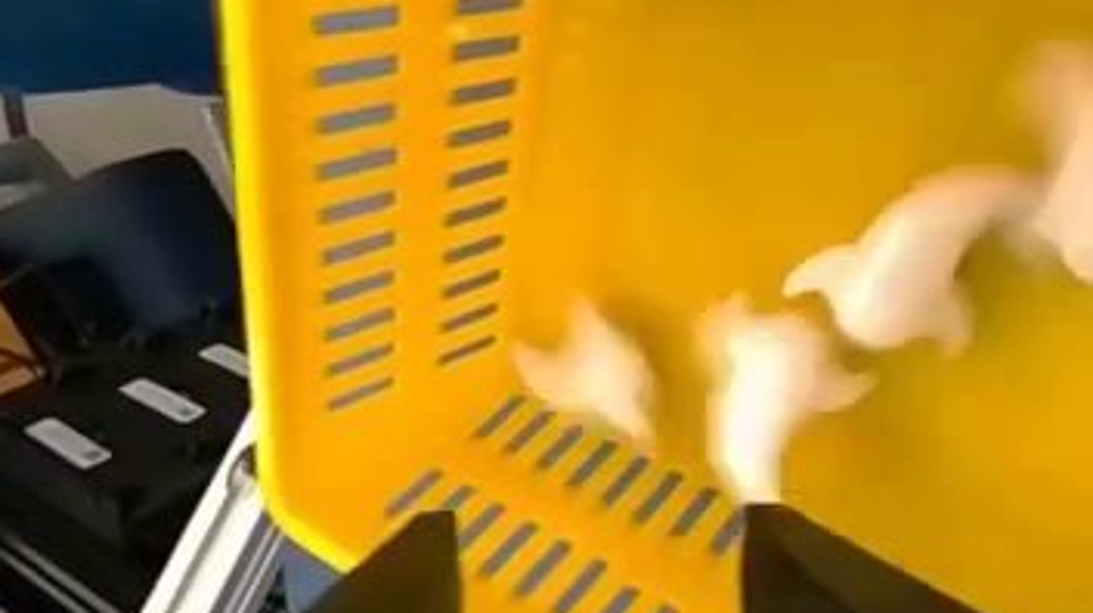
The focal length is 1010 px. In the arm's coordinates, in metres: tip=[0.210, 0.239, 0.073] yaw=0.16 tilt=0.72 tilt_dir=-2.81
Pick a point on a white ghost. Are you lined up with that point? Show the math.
White ghost: at (775, 391)
Where the gripper would land, going straight down: (855, 369)
Offset right in the image ≈ -0.009 m
Offset up in the image ≈ -0.004 m
Image right, in the arm's axes = (cos(yaw), sin(yaw)) = (cos(0.16), sin(0.16)) = (0.987, 0.159)
Image up, in the arm's axes = (-sin(yaw), cos(yaw)) = (-0.159, 0.987)
Move = offset right × image right + offset up × image up = -0.009 × (0.987, 0.159) + (-0.004) × (-0.159, 0.987) = (-0.008, -0.005) m
Target = tip + move = (0.210, 0.239) + (-0.008, -0.005) = (0.202, 0.234) m
Length of the move = √((-0.008)² + (-0.005)²) = 0.009 m
Lined up (within 0.02 m)? 0.009 < 0.02, so yes
